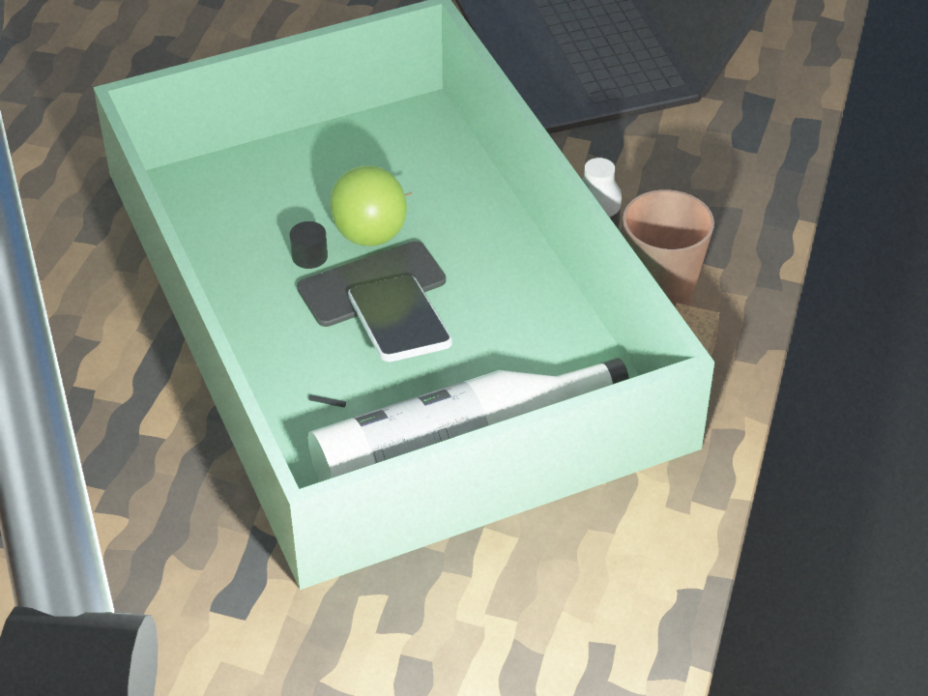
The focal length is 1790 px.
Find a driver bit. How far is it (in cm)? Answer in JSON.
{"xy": [327, 400], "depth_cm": 171.3}
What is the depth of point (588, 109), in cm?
200.5
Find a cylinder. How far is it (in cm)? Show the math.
Position in the image: (308, 245)
Edges: (308, 221), (308, 268)
Size in the image = 268 - 221 = 47 px
Real size: about 4.8 cm
Distance = focal length * real size / size in the image = 1790 * 4.8 / 47 = 182.8 cm
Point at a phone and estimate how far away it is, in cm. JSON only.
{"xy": [371, 269], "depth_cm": 183.2}
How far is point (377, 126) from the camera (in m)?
2.000
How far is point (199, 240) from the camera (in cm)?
187.3
